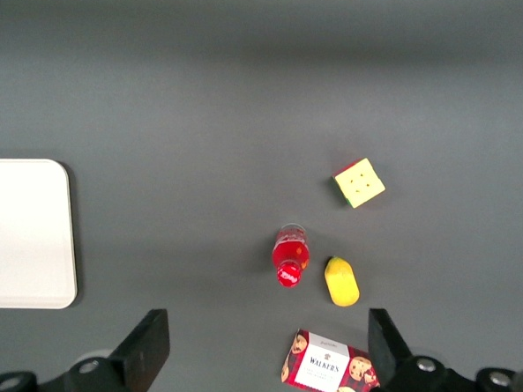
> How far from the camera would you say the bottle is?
approximately 447 millimetres
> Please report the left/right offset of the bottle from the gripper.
15 millimetres right
